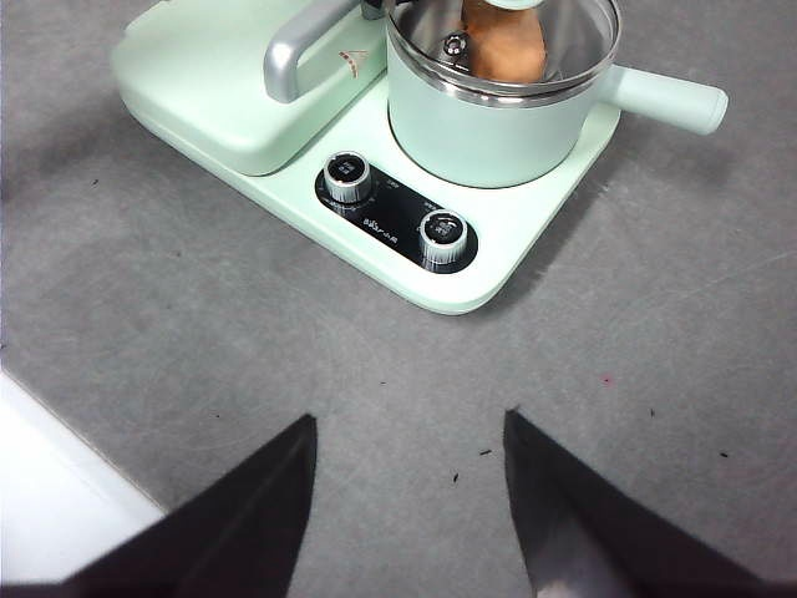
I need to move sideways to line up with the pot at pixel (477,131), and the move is 1.8 inches right.
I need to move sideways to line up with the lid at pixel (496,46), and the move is 2.3 inches right.
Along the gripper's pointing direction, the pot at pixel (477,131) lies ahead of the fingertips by 11.0 inches.
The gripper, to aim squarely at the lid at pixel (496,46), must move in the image up.
